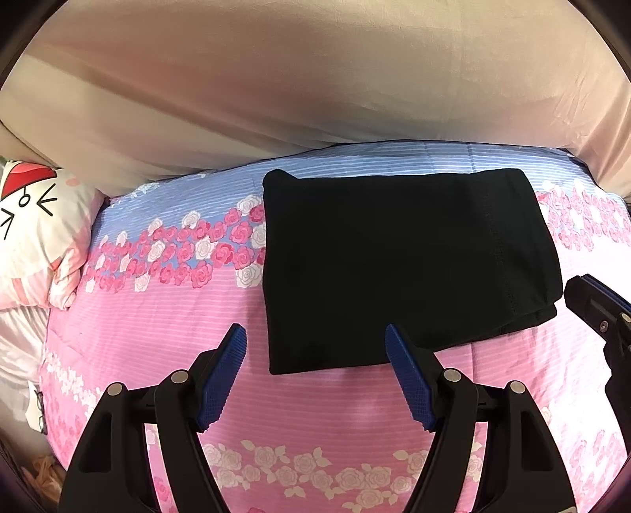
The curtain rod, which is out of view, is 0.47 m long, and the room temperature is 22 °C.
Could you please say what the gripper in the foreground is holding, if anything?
The gripper's jaws are open and do not appear to be holding anything.
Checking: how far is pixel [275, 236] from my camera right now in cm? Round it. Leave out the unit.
25
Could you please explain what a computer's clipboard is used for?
A clipboard temporarily stores copied or cut data so that it can be pasted elsewhere.
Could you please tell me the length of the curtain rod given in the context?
0.47 m
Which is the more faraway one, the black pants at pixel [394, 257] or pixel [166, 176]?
pixel [166, 176]
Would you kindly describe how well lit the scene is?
The scene is fairly brightly and evenly lit, with the main objects clearly visible.
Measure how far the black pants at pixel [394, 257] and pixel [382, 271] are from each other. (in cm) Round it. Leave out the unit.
2
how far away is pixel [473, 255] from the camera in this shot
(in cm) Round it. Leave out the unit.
20
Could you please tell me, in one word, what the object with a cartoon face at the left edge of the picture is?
Pillow
